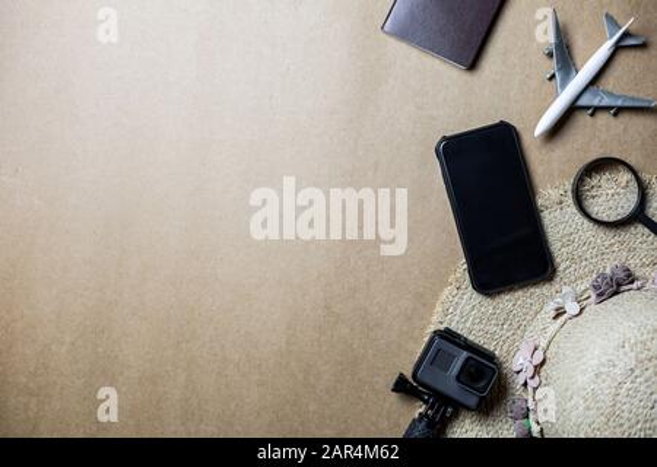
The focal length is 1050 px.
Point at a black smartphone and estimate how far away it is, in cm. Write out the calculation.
Position in the image: (494, 209)
Edges: (472, 130), (516, 285)
Apparent size = sqrt((516 - 472)^2 + (285 - 130)^2) = 161 px
Actual size: about 14.1 cm
Distance = focal length * actual size / apparent size = 1050 * 14.1 / 161 = 92.0 cm
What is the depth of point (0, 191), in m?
0.951
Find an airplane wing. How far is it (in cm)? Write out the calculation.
Position in the image: (561, 57)
Edges: (554, 12), (565, 88)
Apparent size = sqrt((565 - 554)^2 + (88 - 12)^2) = 77 px
Actual size: about 6.8 cm
Distance = focal length * actual size / apparent size = 1050 * 6.8 / 77 = 92.7 cm
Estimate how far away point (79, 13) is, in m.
0.951
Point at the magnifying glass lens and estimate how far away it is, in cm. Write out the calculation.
Position in the image: (609, 193)
Edges: (587, 171), (631, 213)
Apparent size = sqrt((631 - 587)^2 + (213 - 171)^2) = 61 px
Actual size: about 5.3 cm
Distance = focal length * actual size / apparent size = 1050 * 5.3 / 61 = 91.2 cm
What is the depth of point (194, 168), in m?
0.949
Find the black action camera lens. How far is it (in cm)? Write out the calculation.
Position in the image: (476, 375)
Edges: (462, 368), (491, 383)
Apparent size = sqrt((491 - 462)^2 + (383 - 368)^2) = 33 px
Actual size: about 2.8 cm
Distance = focal length * actual size / apparent size = 1050 * 2.8 / 33 = 89.1 cm
